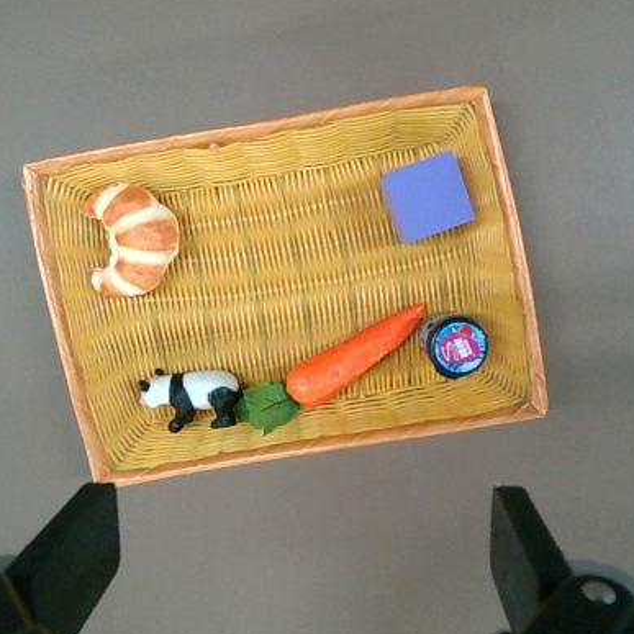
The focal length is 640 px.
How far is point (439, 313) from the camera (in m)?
0.578
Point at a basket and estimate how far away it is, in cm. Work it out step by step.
Location: (294, 261)
Edges: (54, 329), (523, 247)
Apparent size = √((523 - 54)² + (329 - 247)²) = 476 px
Actual size ≈ 39.7 cm
Depth = focal length × actual size / apparent size = 640 × 39.7 / 476 = 53.4 cm
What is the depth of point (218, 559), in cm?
60.4
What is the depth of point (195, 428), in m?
0.578
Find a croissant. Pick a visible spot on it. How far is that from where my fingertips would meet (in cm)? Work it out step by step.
Where the fingertips would meet: at (304, 523), depth ≈ 16.4 cm
Croissant: at (140, 226), depth ≈ 53.8 cm
Ahead = object depth - fingertip depth = 53.8 - 16.4 = 37.4 cm
Right of the fingertips ≈ -16.3 cm
Down from the fingertips ≈ -11.1 cm
Straight-line distance = √(ahead² + right² + down²) = √(37.4² + (-16.3)² + (-11.1)²) = 42.3 cm
